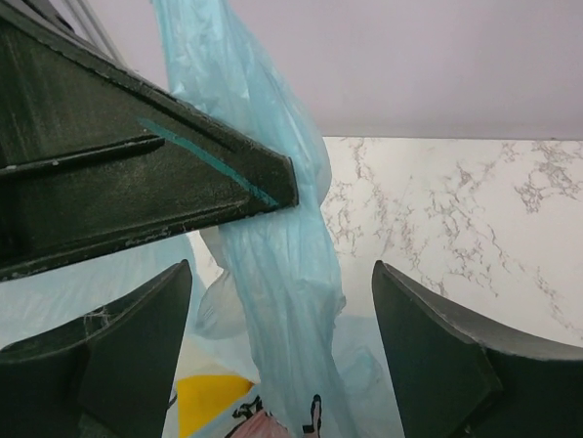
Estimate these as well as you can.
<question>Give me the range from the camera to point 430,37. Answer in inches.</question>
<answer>19.8 inches.</answer>
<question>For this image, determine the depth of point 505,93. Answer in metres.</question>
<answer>0.516 metres.</answer>
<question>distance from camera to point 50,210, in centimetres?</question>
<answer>9.3 centimetres.</answer>
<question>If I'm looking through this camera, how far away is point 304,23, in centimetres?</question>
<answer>56.6 centimetres.</answer>
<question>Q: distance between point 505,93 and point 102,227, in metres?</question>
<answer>0.565 metres.</answer>
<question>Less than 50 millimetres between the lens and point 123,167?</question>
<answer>No.</answer>
